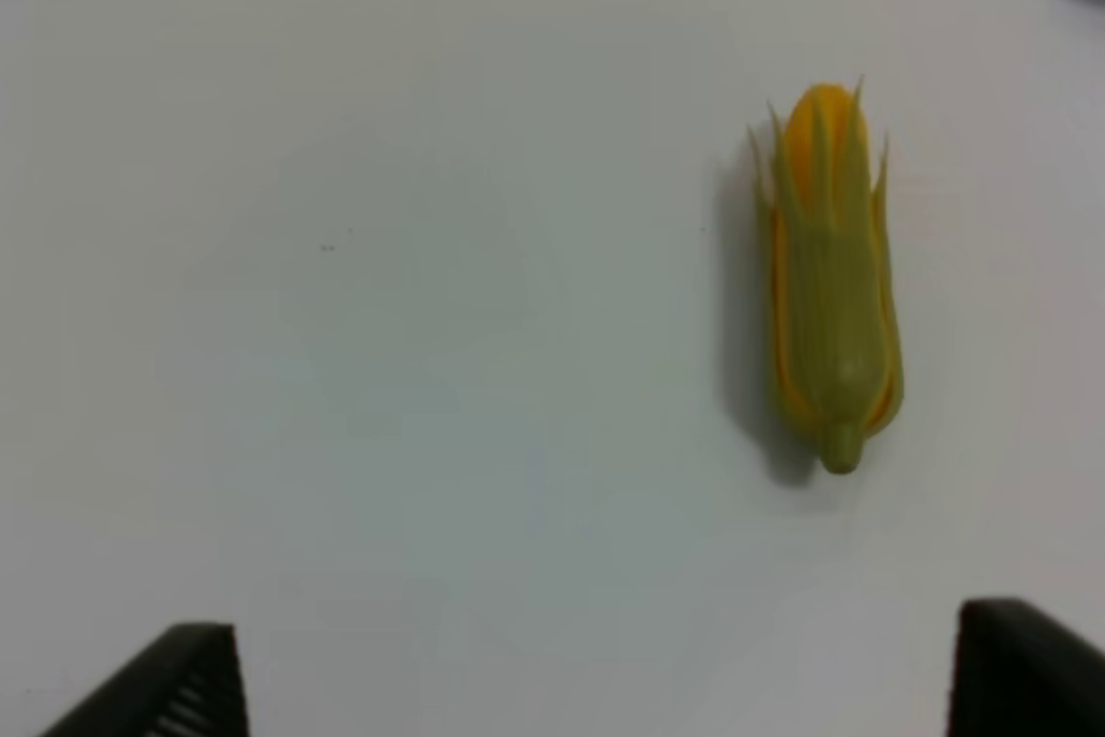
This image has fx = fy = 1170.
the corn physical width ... 0.046 m
